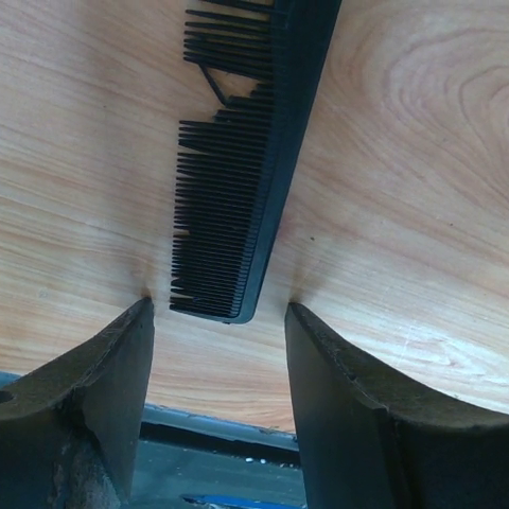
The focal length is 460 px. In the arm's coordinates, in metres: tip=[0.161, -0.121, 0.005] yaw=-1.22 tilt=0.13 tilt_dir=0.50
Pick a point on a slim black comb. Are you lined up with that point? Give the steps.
Slim black comb: pixel (243, 180)
Going straight down, the gripper lands at: (219, 312)
Offset right in the image ≈ 0.005 m
Offset up in the image ≈ 0.052 m
Image right, in the arm's axes = (cos(yaw), sin(yaw)) = (cos(-1.22), sin(-1.22)) = (0.344, -0.939)
Image up, in the arm's axes = (-sin(yaw), cos(yaw)) = (0.939, 0.344)
Move = offset right × image right + offset up × image up = 0.005 × (0.344, -0.939) + 0.052 × (0.939, 0.344) = (0.051, 0.013) m
New position = tip + move = (0.161, -0.121) + (0.051, 0.013) = (0.212, -0.108) m
Distance to move = √(0.051² + 0.013²) = 0.053 m
Lined up (within 0.02 m)? 0.053 ≥ 0.02, so no
